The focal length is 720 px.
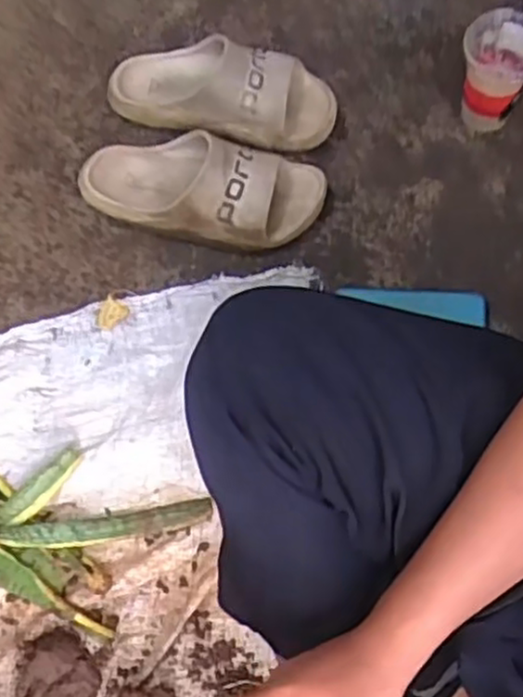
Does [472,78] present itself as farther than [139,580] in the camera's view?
Yes

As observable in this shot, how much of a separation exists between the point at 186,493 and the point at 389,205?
0.44 m

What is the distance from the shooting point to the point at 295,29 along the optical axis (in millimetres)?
1049

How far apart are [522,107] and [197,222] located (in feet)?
1.49

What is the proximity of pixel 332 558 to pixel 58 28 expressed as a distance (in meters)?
0.85

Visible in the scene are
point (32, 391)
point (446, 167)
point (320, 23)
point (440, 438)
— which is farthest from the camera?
point (320, 23)

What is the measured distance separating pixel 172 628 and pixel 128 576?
0.07 metres

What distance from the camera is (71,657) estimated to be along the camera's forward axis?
2.200 ft

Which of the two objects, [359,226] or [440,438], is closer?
[440,438]

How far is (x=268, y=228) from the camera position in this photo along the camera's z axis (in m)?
0.86

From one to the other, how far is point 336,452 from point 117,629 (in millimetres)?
351

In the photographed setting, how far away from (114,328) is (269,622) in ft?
1.35

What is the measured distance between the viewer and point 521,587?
46.7 centimetres

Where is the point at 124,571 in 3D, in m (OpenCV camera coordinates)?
(-0.140, 0.229, 0.727)

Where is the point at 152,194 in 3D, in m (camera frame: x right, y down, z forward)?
(-0.133, -0.187, 0.912)

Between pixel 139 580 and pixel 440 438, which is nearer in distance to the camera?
pixel 440 438

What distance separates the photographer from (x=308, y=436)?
0.50 meters

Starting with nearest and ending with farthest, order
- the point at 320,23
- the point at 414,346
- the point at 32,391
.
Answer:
the point at 414,346, the point at 32,391, the point at 320,23

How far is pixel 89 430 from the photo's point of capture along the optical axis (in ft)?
2.65

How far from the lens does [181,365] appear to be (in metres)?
0.83

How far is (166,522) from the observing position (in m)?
0.74

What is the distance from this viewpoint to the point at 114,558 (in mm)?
733

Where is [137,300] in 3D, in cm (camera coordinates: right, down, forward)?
(-14.5, -5.4, 86.3)
